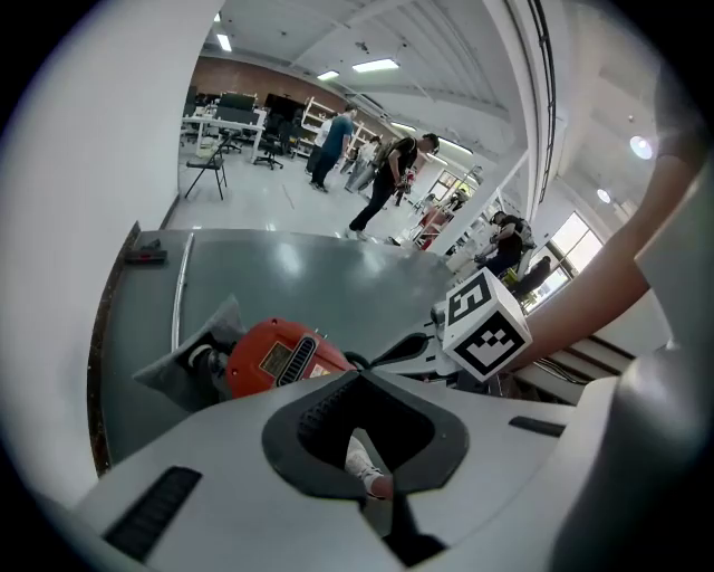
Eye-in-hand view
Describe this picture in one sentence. A fisheye view over a pale gripper shows a red-orange device on a grey surface, a bare arm beside a marker cube, and several people standing in a bright office-like room behind.
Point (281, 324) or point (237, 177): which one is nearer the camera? point (281, 324)
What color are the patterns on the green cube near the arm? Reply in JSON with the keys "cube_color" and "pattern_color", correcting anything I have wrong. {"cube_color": "white, not green", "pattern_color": "black"}
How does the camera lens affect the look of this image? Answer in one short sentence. A wide fisheye lens curves the scene and leaves the corners black.
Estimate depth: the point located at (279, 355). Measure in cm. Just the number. 28
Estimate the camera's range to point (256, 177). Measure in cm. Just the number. 235
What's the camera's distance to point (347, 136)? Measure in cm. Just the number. 239
